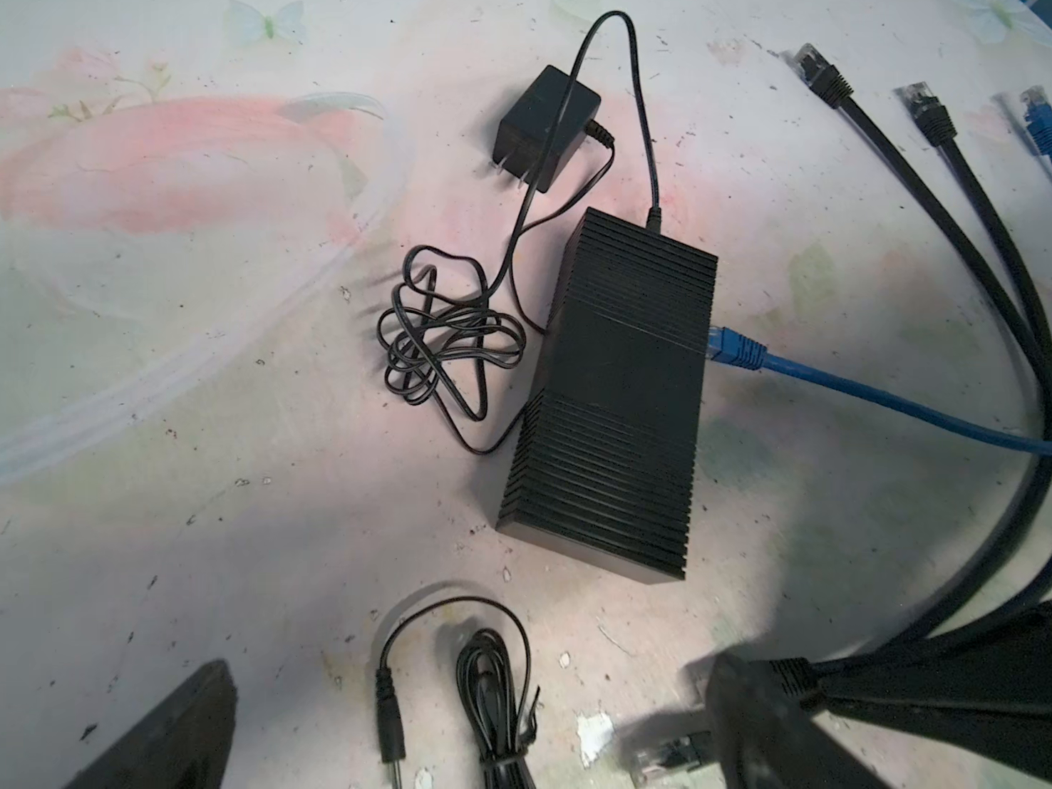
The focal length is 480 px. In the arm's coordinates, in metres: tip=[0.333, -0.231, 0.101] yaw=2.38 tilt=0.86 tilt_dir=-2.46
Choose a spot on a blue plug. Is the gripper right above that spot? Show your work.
Blue plug: pixel (737, 352)
Spot straight below the gripper: (423, 647)
Error right in the image ≈ 0.140 m
Error up in the image ≈ 0.114 m
Image right, in the arm's axes = (cos(yaw), sin(yaw)) = (cos(2.38), sin(2.38)) = (-0.724, 0.690)
Image up, in the arm's axes = (-sin(yaw), cos(yaw)) = (-0.690, -0.724)
Move = error right * image right + error up * image up = 0.140 * (-0.724, 0.690) + 0.114 * (-0.690, -0.724) = (-0.180, 0.014) m
Goal = tip + move = (0.333, -0.231) + (-0.180, 0.014) = (0.153, -0.217) m
Length of the move = sqrt((-0.180)^2 + 0.014^2) = 0.181 m
Lined up (within 0.02 m)? 0.181 >= 0.02, so no
